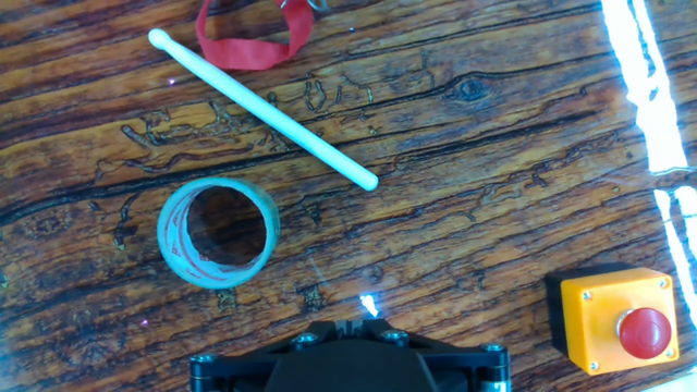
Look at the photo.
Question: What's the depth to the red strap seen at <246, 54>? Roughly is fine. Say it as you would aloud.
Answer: sixteen inches

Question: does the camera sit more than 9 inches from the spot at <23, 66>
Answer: yes

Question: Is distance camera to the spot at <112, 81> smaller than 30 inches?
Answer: yes

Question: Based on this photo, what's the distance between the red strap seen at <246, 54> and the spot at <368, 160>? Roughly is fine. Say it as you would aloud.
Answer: five inches

